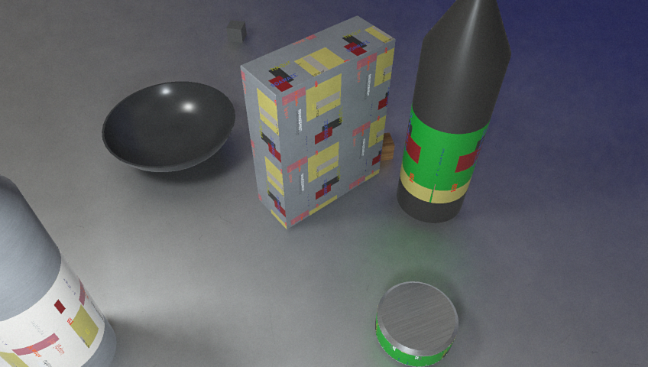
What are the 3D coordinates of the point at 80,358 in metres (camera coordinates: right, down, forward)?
(-0.230, 0.166, 0.477)

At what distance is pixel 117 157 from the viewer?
0.664m

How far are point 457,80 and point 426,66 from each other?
0.037 meters

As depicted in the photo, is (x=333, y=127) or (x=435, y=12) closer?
(x=333, y=127)

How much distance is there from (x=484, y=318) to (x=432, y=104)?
0.803 feet

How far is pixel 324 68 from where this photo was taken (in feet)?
1.680

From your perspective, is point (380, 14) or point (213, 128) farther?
point (380, 14)

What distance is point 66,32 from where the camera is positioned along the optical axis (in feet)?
3.110

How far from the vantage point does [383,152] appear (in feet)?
2.343

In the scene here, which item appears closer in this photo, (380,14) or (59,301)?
(59,301)

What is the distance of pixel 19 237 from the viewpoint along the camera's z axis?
1.198ft

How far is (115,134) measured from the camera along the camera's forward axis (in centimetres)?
71.7

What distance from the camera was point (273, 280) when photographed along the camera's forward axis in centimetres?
59.2

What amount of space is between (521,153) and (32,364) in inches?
25.69

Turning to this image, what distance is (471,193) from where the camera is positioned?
0.685 meters

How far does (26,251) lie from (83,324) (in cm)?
12.0

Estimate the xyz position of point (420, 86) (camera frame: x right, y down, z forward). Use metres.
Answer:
(0.101, -0.102, 0.526)
